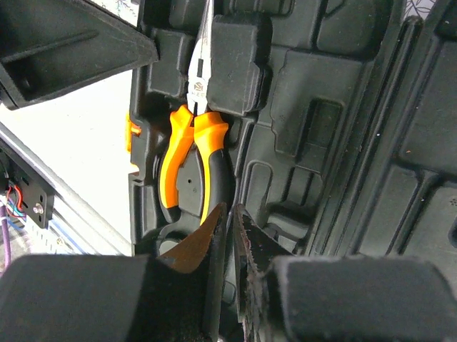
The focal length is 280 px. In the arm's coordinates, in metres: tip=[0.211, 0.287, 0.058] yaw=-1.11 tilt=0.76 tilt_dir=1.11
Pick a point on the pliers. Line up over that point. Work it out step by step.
Pliers: at (197, 125)
Going straight down, the gripper lands at: (257, 189)
Error right in the picture ≈ -0.035 m
Error up in the picture ≈ 0.041 m
Picture right, in the arm's axes = (cos(yaw), sin(yaw)) = (cos(-1.11), sin(-1.11)) = (0.445, -0.896)
Picture up, in the arm's axes = (-sin(yaw), cos(yaw)) = (0.896, 0.445)
Move = error right × picture right + error up × picture up = -0.035 × (0.445, -0.896) + 0.041 × (0.896, 0.445) = (0.021, 0.050) m
New position = tip + move = (0.211, 0.287) + (0.021, 0.050) = (0.232, 0.337) m
Length of the move = √(0.021² + 0.050²) = 0.054 m
Lined up before moving (within 0.02 m)? 0.054 ≥ 0.02, so no
